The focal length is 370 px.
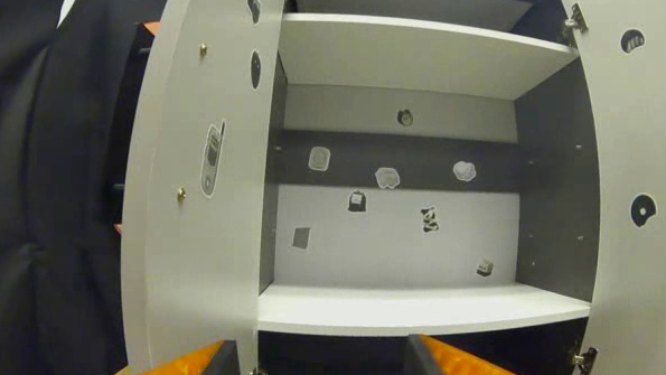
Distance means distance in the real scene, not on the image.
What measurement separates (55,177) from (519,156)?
1121 mm

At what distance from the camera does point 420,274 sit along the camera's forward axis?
63.9 centimetres

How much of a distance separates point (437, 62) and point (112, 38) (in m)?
0.965

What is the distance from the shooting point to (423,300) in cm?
50.1

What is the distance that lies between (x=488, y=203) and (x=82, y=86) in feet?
3.590

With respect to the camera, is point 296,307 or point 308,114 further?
point 308,114

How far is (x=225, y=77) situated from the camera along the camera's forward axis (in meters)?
0.233

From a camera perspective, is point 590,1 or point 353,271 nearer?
point 590,1

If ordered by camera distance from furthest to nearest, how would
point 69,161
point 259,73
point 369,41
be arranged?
point 69,161 → point 369,41 → point 259,73

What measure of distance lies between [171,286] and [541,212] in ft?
1.964

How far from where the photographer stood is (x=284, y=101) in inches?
24.59

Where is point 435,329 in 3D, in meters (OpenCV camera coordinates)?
(0.117, 0.182, 0.364)

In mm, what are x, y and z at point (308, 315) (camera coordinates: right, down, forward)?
(-29, 175, 407)

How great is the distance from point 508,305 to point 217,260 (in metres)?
0.406

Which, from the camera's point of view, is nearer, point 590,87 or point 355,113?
point 590,87

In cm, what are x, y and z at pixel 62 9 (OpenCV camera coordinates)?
(-91.9, -68.6, 81.0)

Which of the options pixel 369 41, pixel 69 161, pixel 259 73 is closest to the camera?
pixel 259 73

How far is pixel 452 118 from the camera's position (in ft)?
2.109

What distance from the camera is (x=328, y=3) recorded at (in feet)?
2.011

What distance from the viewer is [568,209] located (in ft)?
1.555

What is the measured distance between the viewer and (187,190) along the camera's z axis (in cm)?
18.5

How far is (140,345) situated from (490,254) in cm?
65.2

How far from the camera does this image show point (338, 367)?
604mm
